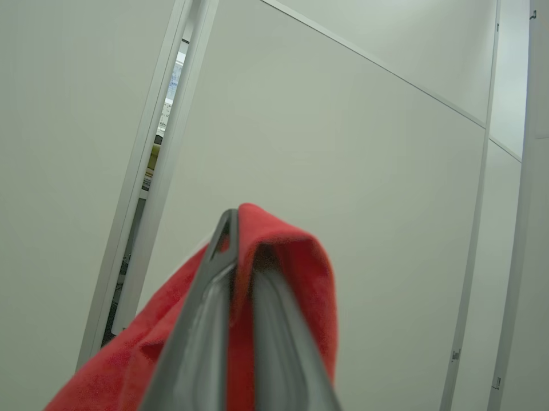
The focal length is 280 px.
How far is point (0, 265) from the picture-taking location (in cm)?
38.4

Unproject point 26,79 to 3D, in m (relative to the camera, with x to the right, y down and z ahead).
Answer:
(-0.399, -0.204, 0.398)

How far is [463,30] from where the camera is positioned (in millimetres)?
938

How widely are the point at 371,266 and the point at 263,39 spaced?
63.8 centimetres

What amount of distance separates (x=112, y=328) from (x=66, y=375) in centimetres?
10.2

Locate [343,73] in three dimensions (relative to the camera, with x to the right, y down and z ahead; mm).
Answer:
(176, -339, 737)

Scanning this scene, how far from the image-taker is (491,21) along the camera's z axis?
1.009 m

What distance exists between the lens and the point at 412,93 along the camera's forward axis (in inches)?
34.31

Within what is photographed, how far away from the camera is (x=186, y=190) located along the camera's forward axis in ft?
1.768

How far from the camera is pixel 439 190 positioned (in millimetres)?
953

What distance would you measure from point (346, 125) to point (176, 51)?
0.445 meters

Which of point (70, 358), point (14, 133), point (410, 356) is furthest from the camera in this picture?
point (410, 356)

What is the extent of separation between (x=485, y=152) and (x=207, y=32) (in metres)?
0.924

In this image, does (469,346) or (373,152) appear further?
(469,346)

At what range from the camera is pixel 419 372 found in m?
0.926

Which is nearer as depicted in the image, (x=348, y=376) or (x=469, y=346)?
(x=348, y=376)

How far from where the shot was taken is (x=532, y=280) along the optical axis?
0.769 m
